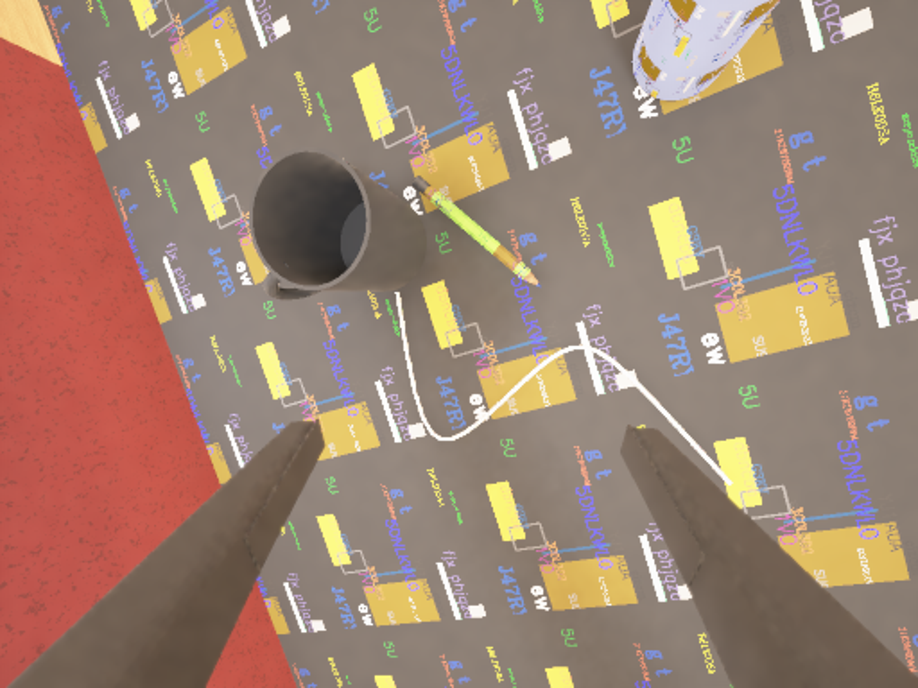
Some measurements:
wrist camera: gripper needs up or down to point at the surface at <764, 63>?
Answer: up
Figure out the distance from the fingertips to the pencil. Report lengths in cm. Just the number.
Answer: 25.9
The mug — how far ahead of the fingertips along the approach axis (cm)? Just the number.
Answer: 27.0
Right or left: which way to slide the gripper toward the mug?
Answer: left
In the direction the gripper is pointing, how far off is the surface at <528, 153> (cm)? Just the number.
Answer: 28.2
